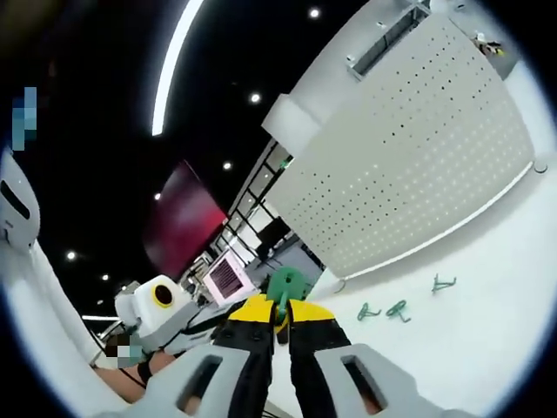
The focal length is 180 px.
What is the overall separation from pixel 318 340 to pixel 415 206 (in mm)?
382

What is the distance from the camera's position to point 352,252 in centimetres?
48.0

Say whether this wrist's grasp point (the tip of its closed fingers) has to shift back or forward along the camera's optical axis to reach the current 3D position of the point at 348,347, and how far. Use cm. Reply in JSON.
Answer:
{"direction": "back", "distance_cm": 7.2}

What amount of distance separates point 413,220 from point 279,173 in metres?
3.90

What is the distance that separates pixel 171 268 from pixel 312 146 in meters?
0.87

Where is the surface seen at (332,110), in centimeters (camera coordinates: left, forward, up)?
(-78.0, 238.9, 159.6)

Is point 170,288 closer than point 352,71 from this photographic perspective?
Yes

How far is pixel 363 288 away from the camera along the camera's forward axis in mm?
426

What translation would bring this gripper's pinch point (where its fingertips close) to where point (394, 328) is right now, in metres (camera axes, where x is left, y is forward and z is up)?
(-0.188, 0.105, -0.145)

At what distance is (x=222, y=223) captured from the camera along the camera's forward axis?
682 mm

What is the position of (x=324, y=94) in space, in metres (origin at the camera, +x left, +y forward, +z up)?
(-0.654, 2.324, 1.850)

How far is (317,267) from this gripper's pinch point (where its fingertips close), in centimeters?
233.2

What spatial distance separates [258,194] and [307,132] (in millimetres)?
2592

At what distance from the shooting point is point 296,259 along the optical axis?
7.898 feet

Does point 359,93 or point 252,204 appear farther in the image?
point 252,204

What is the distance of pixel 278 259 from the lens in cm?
251.5

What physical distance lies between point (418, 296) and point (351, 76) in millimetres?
2837

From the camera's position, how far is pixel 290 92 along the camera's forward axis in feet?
8.94

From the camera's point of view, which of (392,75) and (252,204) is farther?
(252,204)

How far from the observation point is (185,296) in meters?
0.18

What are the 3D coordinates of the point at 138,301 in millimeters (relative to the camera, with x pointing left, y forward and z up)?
(140, 125, -85)

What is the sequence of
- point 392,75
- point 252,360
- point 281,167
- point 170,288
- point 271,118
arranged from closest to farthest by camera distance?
point 252,360 < point 170,288 < point 392,75 < point 271,118 < point 281,167

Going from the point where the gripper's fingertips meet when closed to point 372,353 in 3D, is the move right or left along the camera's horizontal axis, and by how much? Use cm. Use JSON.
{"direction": "right", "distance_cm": 2.3}

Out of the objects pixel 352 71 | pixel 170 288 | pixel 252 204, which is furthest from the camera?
pixel 252 204

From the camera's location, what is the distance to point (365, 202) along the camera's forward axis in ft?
1.29

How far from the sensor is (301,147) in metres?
2.74

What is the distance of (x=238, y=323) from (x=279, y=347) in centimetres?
50.9
